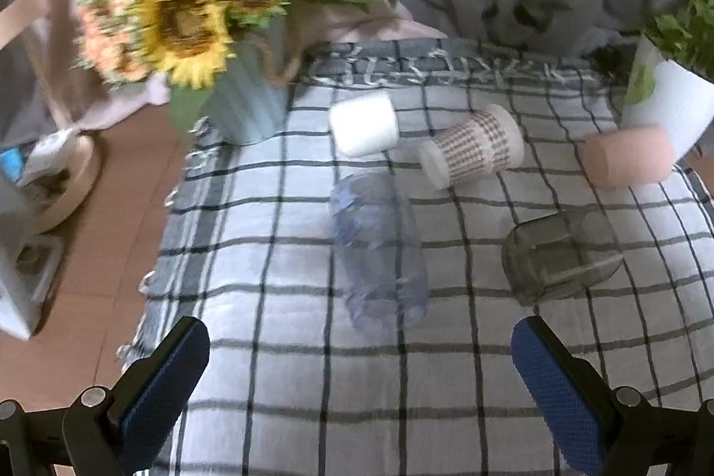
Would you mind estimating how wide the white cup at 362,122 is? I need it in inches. The white cup at 362,122: about 2.7 inches.
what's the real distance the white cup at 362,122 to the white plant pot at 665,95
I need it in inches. ~14.6 inches
